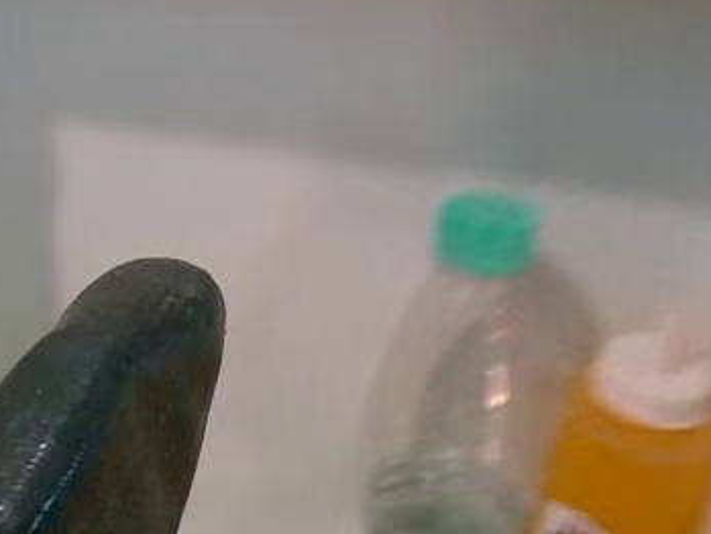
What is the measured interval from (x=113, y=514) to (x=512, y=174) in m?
0.23

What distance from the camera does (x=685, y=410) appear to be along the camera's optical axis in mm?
235

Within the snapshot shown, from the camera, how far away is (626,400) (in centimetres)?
24.0

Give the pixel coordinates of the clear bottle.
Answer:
[455,439]

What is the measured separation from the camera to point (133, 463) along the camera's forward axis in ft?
0.24

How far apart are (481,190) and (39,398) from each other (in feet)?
0.74

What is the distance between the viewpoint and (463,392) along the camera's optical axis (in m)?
0.26

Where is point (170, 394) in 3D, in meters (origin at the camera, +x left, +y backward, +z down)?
(0.018, -0.081, 0.012)

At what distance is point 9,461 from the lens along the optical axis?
0.06m

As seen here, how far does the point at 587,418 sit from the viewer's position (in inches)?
9.75

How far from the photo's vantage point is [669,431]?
0.24 metres

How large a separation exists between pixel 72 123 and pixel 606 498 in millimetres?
218

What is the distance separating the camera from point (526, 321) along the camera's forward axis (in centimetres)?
26.1

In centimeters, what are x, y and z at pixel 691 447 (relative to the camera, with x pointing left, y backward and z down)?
(-10.0, -23.7, 5.4)
